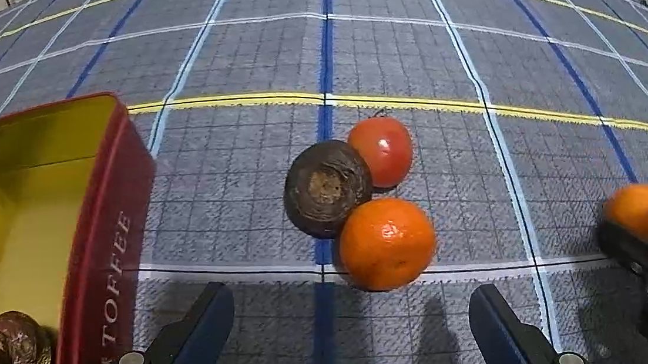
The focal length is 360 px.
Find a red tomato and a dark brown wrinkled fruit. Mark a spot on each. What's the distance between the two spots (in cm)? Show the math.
Red tomato: at (381, 152), depth ≈ 16.1 cm
Dark brown wrinkled fruit: at (328, 187), depth ≈ 15.0 cm
Gap across the image ≈ 2.8 cm
Depth gap = 16.1 - 15.0 = 1.1 cm
Total distance = √(gap across the image² + depth gap²) = √(2.8² + 1.1²) = 3.0 cm
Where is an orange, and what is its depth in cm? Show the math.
Location: (387, 243)
Edges: (339, 257), (434, 229)
Size in pixels = √((434 - 339)² + (257 - 229)²) = 99 px
Real size ≈ 3.7 cm
Depth = focal length · real size / size in pixels = 360 · 3.7 / 99 = 13.5 cm
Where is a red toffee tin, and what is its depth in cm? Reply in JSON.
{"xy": [111, 227], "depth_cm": 12.6}
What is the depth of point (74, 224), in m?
0.156
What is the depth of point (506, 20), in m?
0.297
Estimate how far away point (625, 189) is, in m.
0.158
